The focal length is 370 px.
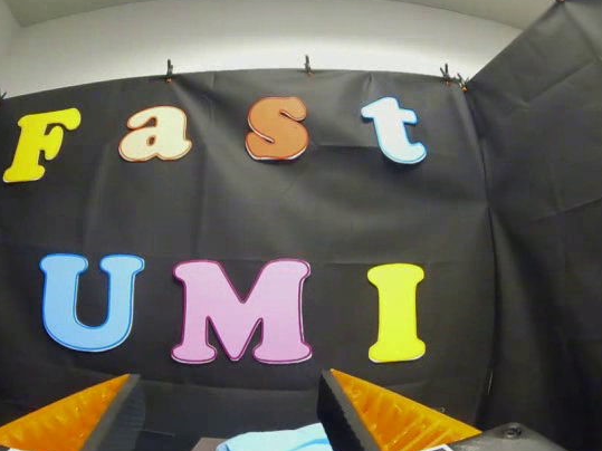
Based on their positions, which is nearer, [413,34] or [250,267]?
[250,267]

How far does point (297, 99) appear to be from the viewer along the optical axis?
1175 mm

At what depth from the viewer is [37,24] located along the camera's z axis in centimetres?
182.3

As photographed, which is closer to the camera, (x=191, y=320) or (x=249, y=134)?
(x=191, y=320)

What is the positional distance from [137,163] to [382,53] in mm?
1615

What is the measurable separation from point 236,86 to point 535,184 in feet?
3.438

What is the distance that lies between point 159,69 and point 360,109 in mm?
795

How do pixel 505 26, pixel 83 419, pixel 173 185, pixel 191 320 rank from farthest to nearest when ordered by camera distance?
pixel 505 26, pixel 173 185, pixel 191 320, pixel 83 419

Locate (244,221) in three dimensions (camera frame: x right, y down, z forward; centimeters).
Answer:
(-15.6, -1.2, 99.9)

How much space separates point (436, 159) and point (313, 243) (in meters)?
0.526

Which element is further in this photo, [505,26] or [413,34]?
[505,26]

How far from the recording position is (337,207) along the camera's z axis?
3.395ft

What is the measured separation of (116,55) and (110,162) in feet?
3.996

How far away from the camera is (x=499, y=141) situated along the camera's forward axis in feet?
3.530

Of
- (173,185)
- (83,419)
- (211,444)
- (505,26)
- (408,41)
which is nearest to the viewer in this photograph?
(83,419)

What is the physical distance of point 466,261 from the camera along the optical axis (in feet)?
3.287

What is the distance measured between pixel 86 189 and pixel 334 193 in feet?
2.493

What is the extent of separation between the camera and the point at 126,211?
97.6cm

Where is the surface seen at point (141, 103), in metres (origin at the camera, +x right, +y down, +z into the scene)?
(-0.547, -0.501, 1.134)

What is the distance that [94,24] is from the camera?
1.828 metres

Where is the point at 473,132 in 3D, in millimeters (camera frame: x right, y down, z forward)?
(635, -374, 1183)

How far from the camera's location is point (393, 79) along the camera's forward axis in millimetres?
1247

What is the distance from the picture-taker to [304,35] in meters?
1.881
